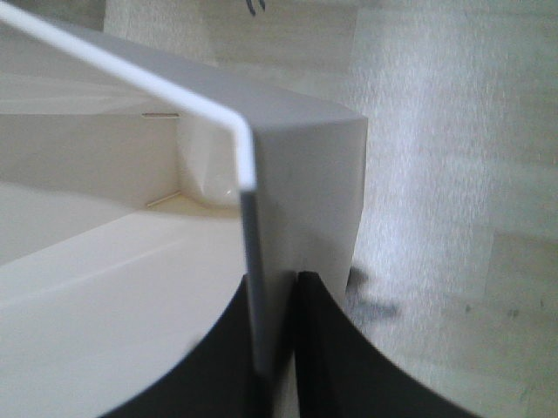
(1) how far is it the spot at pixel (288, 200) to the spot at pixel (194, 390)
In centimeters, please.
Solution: About 4.5 centimeters
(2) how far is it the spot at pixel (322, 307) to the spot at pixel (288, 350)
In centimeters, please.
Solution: About 1.5 centimeters
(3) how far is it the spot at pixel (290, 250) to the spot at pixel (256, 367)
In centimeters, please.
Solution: About 3.5 centimeters
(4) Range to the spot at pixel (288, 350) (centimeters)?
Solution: About 10.0 centimeters
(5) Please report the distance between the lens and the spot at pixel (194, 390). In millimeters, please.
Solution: About 64 millimeters
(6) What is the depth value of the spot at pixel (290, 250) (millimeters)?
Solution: About 104 millimeters
